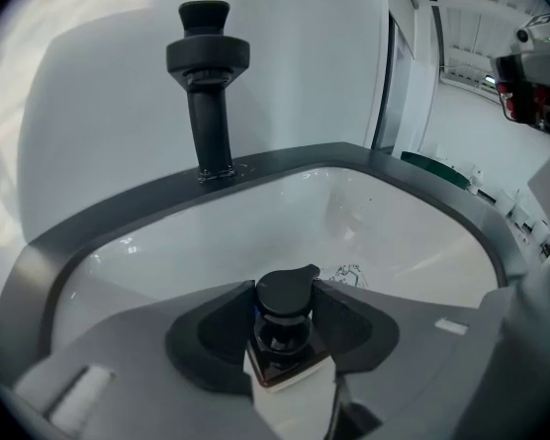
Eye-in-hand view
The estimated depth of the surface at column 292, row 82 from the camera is 9 inches.
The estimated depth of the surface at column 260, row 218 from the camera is 8 inches.
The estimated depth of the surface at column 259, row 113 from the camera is 9 inches.
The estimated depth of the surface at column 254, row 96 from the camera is 8 inches.
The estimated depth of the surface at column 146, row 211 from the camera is 5 inches.
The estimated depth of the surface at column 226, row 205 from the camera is 7 inches.
